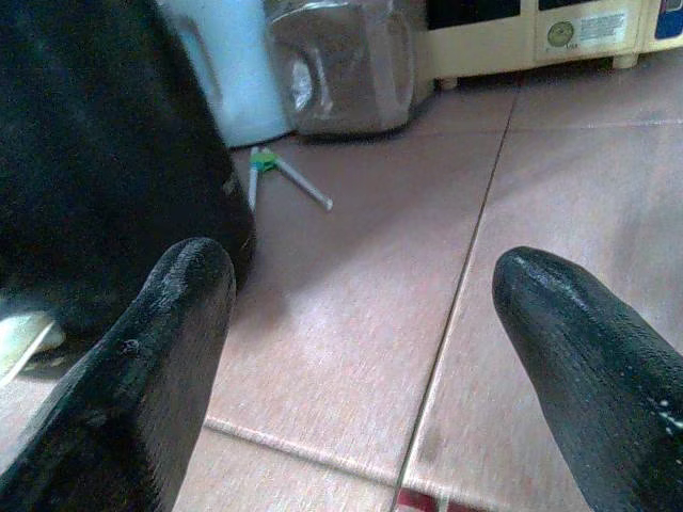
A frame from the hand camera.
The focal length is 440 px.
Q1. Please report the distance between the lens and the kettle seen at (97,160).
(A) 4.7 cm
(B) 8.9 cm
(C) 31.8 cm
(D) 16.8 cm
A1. (D) 16.8 cm

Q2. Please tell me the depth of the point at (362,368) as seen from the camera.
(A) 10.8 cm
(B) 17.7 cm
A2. (B) 17.7 cm

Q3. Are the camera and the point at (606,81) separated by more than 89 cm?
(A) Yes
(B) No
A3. (B) No

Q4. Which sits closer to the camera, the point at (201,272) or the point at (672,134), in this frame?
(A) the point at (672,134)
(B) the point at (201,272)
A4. (B) the point at (201,272)

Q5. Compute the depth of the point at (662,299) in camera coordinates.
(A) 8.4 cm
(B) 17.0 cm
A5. (B) 17.0 cm

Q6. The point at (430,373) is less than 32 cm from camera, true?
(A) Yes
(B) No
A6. (A) Yes

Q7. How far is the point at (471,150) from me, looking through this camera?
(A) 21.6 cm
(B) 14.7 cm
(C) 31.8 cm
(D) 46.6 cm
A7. (C) 31.8 cm

